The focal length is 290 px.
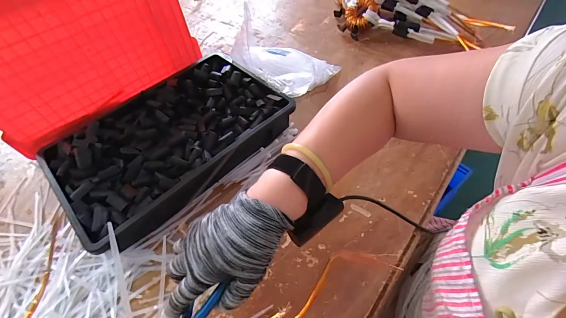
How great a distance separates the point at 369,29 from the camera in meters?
0.685

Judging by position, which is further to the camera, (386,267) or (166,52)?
(166,52)

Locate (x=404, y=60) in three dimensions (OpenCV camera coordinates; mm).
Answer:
(144, -116, 336)

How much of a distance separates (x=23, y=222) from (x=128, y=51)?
339 mm

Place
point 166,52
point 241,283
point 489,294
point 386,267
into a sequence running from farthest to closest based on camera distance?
point 166,52 → point 386,267 → point 241,283 → point 489,294

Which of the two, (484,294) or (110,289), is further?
(110,289)

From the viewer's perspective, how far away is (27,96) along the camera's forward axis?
1.592 ft

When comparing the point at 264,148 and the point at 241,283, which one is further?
the point at 264,148

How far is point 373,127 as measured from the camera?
1.073ft

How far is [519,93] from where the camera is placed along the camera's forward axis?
219 millimetres

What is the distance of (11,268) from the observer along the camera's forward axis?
42.6 cm

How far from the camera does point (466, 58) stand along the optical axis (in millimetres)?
283

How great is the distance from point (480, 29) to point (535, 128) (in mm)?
572

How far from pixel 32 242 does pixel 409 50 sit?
2.603 feet

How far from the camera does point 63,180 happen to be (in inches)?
17.31

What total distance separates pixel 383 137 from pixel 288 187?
0.453ft

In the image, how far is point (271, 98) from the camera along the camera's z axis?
1.701 feet

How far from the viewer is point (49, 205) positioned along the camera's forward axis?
48.8 cm

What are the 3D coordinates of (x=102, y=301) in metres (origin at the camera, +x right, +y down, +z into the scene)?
(-0.236, 0.187, 0.386)

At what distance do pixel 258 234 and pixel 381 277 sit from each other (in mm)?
205

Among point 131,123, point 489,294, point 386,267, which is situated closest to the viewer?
point 489,294

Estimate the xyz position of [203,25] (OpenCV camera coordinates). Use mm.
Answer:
(-220, -369, 809)

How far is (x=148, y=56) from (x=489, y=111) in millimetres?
582
